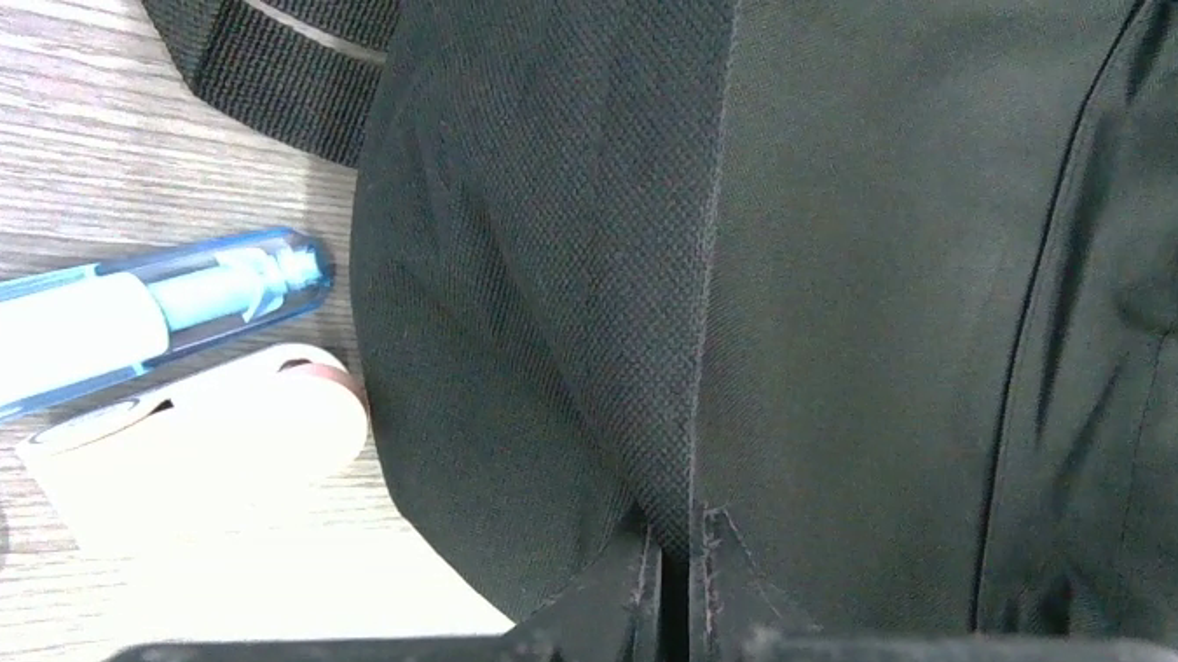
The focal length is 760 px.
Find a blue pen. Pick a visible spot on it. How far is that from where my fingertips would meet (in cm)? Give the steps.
Where the fingertips would meet: pixel (669, 514), depth ≈ 14.9 cm
Blue pen: pixel (138, 315), depth ≈ 16.1 cm
Ahead = object depth - fingertip depth = 16.1 - 14.9 = 1.2 cm
Right of the fingertips ≈ -11.5 cm
Down from the fingertips ≈ -4.1 cm
Total distance = sqrt(ahead^2 + right^2 + down^2) = sqrt(1.2^2 + (-11.5)^2 + (-4.1)^2) = 12.3 cm
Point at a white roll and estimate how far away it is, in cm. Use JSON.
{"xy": [208, 448], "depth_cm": 16.0}
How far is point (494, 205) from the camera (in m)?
0.120
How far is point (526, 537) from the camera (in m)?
0.159
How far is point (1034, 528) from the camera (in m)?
0.238
